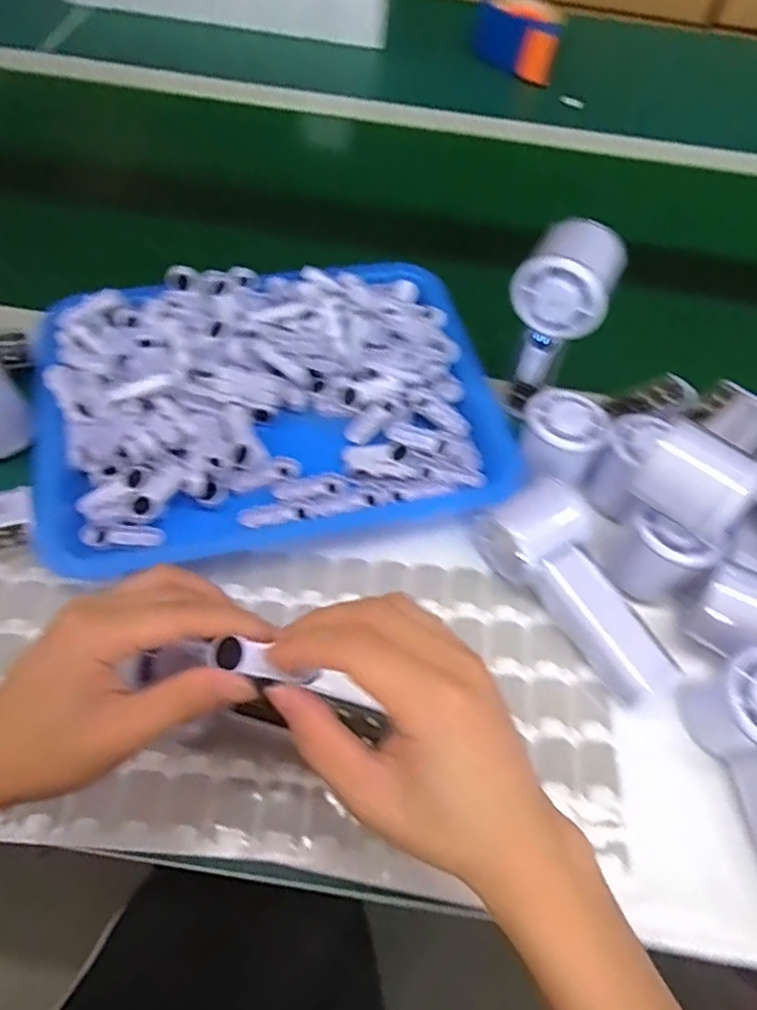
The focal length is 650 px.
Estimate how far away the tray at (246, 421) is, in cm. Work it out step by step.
Endpoints: (30, 529), (518, 446)
Physical size ≈ 38.1 cm
Apparent size = sqrt((518 - 30)^2 + (529 - 446)^2) = 495 px
Distance from the camera = focal length * physical size / apparent size = 650 * 38.1 / 495 = 50.0 cm
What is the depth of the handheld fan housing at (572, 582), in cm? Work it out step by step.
Endpoints: (516, 493), (656, 695)
Physical size ≈ 16.4 cm
Apparent size = sqrt((656 - 516)^2 + (695 - 493)^2) = 246 px
Distance from the camera = focal length * physical size / apparent size = 650 * 16.4 / 246 = 43.3 cm
